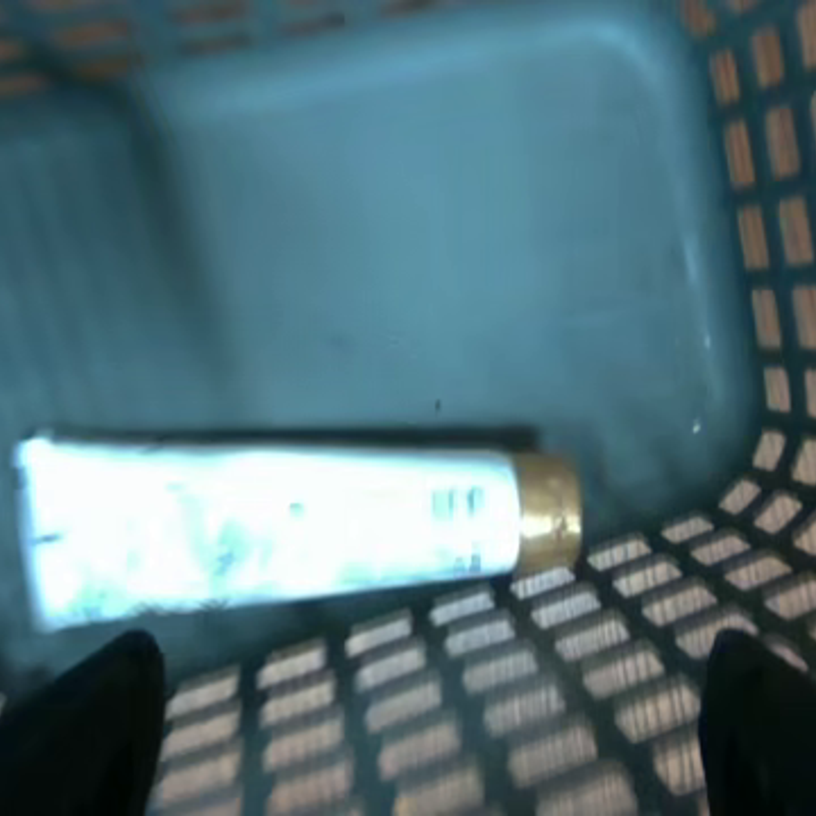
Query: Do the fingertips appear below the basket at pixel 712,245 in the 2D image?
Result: yes
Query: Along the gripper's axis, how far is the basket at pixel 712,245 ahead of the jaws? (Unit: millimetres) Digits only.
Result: 259
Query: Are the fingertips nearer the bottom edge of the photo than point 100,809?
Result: no
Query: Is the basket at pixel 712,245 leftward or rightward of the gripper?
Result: right
